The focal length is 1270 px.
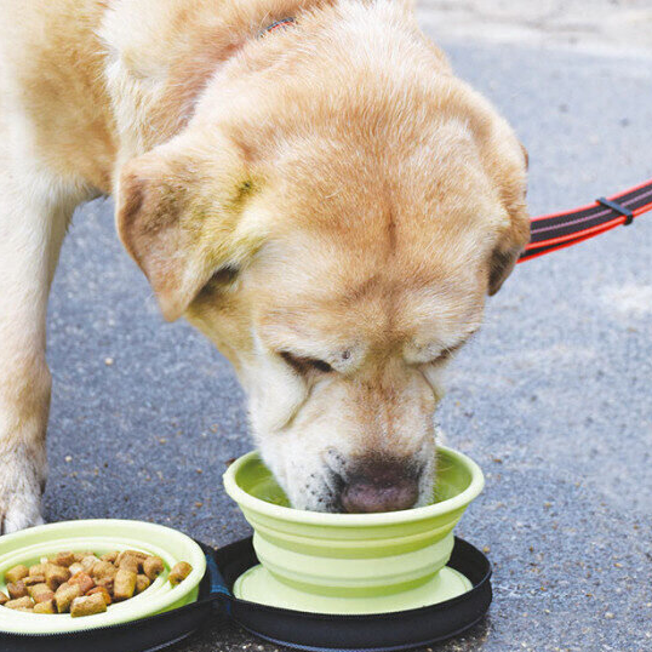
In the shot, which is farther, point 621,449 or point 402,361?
point 621,449

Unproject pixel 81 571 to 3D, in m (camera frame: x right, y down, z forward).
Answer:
(-0.49, 0.50, 2.57)

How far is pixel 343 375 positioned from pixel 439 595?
527 mm

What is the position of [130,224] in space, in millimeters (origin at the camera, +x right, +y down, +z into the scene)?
(-378, -195, 2440)

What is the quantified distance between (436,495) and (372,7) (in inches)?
41.5

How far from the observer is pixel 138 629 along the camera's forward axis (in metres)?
2.43

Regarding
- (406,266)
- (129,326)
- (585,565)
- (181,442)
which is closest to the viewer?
(406,266)

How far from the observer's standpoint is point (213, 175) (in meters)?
2.40

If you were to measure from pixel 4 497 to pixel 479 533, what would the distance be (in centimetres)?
114

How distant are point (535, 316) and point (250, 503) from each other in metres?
2.25

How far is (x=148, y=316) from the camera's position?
4.45 m

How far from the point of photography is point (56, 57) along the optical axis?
113 inches

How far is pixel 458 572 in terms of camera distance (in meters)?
2.80

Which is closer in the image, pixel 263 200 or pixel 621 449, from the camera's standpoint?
pixel 263 200

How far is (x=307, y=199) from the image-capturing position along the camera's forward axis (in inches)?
93.9

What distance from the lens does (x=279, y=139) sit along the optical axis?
95.9 inches

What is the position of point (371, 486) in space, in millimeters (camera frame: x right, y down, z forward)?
(89, 314, 2491)

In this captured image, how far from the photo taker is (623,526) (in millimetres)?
3167

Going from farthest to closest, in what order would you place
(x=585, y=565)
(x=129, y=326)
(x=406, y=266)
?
(x=129, y=326)
(x=585, y=565)
(x=406, y=266)

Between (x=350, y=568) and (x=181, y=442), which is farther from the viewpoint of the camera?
(x=181, y=442)

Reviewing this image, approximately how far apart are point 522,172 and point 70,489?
1.44 metres

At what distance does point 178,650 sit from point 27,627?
1.07 ft

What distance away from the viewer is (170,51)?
8.96 feet
